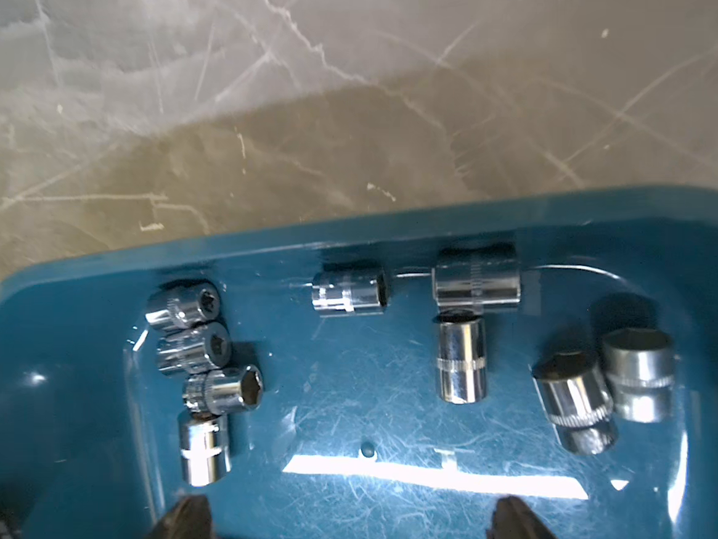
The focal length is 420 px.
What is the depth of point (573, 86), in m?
0.135
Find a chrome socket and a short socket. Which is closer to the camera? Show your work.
Chrome socket: at (220, 391), depth: about 16.4 cm
Short socket: at (635, 350), depth: about 12.4 cm
Depths: 12.4 < 16.4
Closer: short socket
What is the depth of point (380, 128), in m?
0.154
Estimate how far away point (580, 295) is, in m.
0.139
